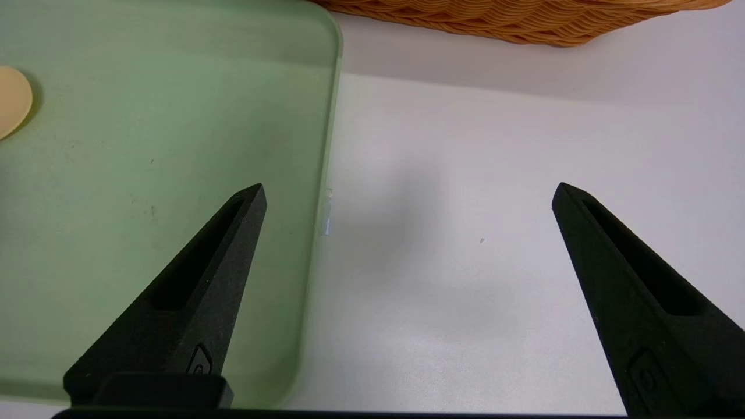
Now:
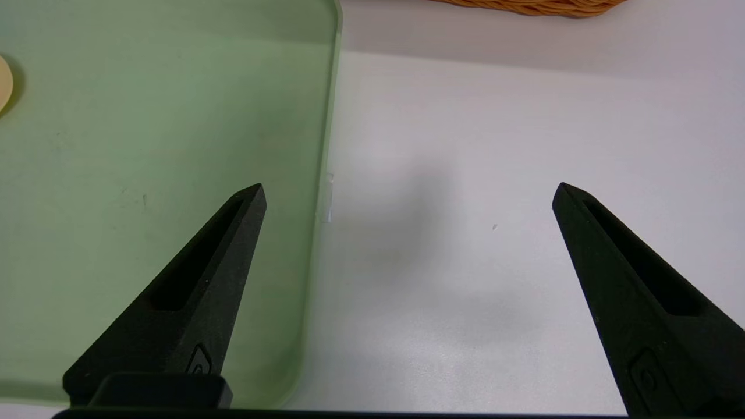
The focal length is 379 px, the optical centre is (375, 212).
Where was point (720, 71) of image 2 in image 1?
[691, 98]
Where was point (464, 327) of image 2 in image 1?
[453, 334]
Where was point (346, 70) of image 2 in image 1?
[345, 90]
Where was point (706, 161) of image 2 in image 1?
[678, 181]
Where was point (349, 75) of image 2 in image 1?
[348, 95]
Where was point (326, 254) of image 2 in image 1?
[324, 263]
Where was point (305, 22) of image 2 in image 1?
[308, 45]
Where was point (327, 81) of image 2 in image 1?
[327, 101]
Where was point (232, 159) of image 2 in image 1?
[237, 172]
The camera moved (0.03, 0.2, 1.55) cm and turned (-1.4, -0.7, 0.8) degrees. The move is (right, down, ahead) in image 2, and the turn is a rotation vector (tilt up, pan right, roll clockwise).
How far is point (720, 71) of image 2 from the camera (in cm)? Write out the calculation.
Match in image 1: (691, 98)
Lens distortion: small
Without the rotation = (691, 98) rotated by (1.4, 0.7, -0.8) degrees = (700, 82)
Shift in x = 700 - 720 = -20 px
Pixels from centre = 700 - 375 = 325 px
Depth = (focal length × move right - pixels from centre × move ahead) / shift = (379 × 0.03 - 325 × 1.55) / (-20) = (11.37 - 503.75) / (-20) = -492.38 / (-20) = 24.6 cm
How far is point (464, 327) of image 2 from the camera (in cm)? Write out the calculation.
Match in image 1: (453, 334)
Lens distortion: small
Without the rotation = (453, 334) rotated by (1.4, 0.7, -0.8) degrees = (459, 323)
Shift in x = 459 - 464 = -5 px, too small to triangulate
Estimated depth ≈ 21.8 cm
